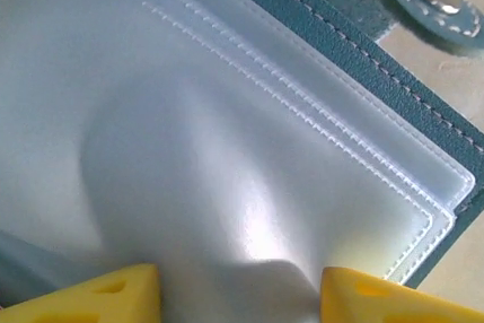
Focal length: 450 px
Laterally, the open holder @ (x=357, y=56) lies away from the gripper tips by 24 mm to the right.
The open holder @ (x=357, y=56) appears at a camera distance of 92 mm.
